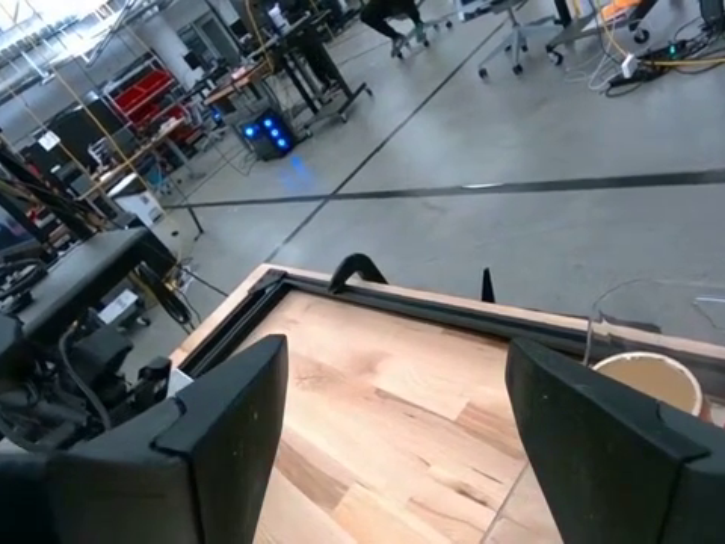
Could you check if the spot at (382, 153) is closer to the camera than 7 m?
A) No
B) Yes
B) Yes
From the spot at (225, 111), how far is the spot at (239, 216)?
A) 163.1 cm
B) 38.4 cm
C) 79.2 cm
A) 163.1 cm
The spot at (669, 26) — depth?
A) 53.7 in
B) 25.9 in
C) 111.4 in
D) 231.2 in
C) 111.4 in
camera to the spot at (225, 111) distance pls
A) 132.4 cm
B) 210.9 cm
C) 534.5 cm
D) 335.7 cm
C) 534.5 cm
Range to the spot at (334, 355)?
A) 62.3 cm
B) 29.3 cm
A) 62.3 cm
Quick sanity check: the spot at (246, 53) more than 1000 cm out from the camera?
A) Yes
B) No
B) No
